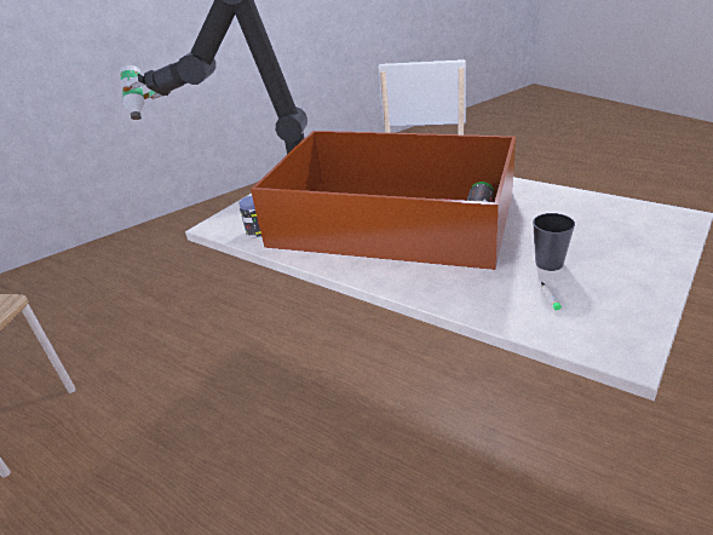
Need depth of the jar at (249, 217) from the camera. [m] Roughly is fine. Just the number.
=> 1.5
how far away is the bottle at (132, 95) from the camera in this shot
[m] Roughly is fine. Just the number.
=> 1.7
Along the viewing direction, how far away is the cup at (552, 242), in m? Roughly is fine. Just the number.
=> 1.2
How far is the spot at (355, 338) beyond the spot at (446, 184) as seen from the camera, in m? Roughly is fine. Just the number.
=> 0.7
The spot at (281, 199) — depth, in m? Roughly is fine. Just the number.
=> 1.3
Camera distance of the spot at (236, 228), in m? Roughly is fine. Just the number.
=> 1.6
